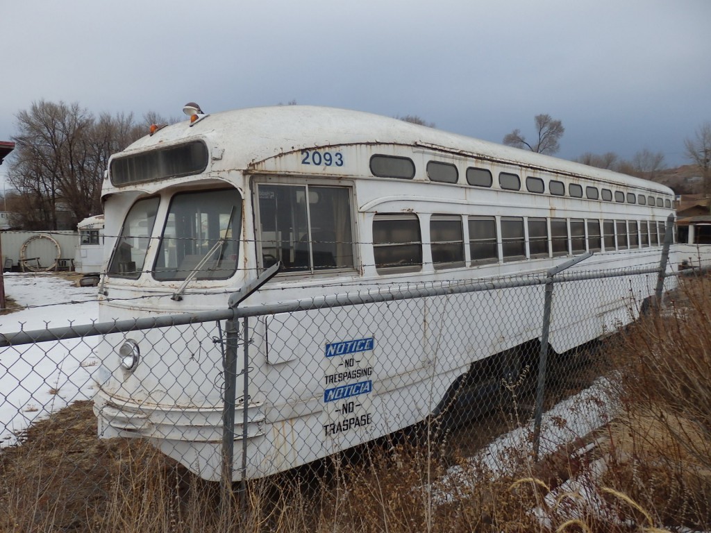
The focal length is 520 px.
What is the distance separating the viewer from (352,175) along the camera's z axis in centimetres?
427

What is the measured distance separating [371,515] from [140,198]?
3295 millimetres

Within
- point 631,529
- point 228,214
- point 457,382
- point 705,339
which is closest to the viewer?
point 631,529

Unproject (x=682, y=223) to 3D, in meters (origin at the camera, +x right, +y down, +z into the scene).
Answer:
(16.08, -2.13, 25.58)

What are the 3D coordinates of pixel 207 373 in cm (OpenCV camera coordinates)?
(-101, 73, 357)

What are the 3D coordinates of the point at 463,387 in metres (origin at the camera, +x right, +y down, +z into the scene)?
(1.10, 1.23, 5.29)

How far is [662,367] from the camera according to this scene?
341cm

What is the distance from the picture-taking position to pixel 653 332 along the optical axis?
12.9 feet

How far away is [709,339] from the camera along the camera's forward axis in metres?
3.23

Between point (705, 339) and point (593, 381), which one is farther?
point (593, 381)

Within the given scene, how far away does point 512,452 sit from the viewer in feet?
10.4

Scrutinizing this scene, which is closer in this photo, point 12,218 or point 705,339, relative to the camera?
point 705,339

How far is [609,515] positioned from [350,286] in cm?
234

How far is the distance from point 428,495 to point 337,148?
2.70 metres

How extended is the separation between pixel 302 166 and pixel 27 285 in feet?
63.6

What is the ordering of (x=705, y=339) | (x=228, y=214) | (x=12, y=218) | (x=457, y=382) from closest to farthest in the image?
(x=705, y=339) → (x=228, y=214) → (x=457, y=382) → (x=12, y=218)

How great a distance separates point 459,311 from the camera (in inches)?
197

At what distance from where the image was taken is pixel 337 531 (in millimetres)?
2447

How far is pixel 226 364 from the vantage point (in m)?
2.67

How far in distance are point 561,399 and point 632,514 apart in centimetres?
419

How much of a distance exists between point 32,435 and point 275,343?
3.67m

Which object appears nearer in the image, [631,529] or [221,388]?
[631,529]

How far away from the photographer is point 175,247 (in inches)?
162
